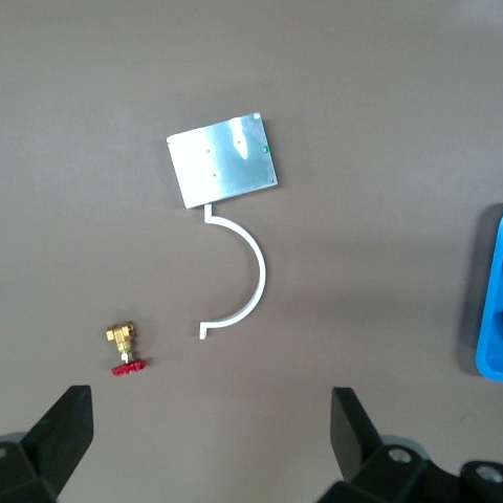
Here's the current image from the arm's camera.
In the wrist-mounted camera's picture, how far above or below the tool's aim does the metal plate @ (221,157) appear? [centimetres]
16.1 cm up in the tool frame.
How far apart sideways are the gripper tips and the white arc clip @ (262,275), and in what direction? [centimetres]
4.6 cm to the right, more or less.
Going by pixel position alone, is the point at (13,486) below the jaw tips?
Yes.
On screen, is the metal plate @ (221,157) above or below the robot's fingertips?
In the shot, the metal plate @ (221,157) is above the robot's fingertips.
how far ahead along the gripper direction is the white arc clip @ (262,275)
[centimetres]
I'd say 42.4 cm.
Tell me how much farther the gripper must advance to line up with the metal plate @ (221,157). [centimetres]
The metal plate @ (221,157) is 40.2 cm ahead.
